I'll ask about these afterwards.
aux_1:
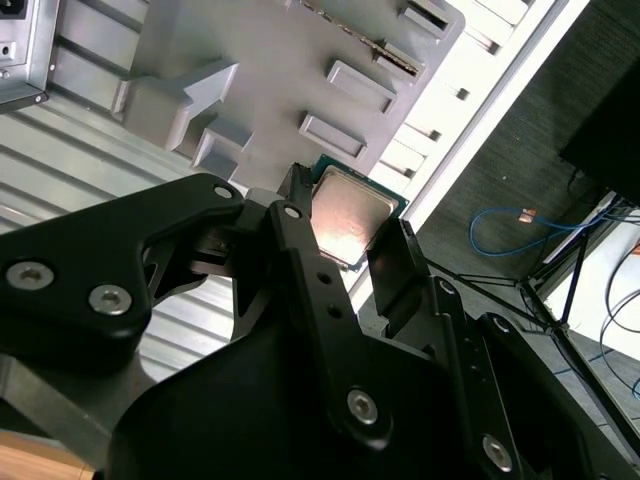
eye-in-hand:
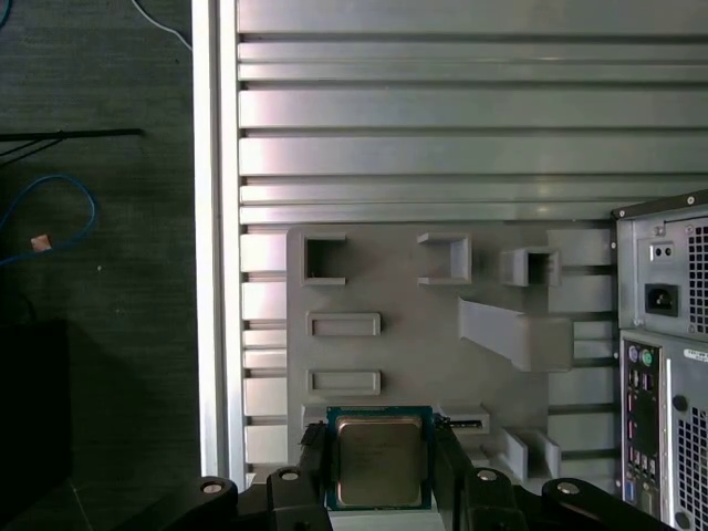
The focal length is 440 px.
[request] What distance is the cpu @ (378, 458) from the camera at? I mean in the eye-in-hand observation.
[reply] around 0.146 metres
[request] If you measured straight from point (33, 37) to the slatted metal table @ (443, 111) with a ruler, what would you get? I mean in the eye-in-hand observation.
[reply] around 1.347 metres
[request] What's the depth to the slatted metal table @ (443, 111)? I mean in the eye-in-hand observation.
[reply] around 0.368 metres
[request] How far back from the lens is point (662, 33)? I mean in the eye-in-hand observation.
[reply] around 0.375 metres
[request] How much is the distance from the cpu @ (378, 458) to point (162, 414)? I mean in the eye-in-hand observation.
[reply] around 1.208 metres
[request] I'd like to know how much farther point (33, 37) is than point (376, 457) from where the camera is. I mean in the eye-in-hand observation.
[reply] around 1.035 metres
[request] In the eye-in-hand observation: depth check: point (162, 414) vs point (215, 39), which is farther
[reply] point (162, 414)
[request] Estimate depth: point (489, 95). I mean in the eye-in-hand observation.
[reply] around 0.369 metres
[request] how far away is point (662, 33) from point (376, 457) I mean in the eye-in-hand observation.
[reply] around 0.437 metres
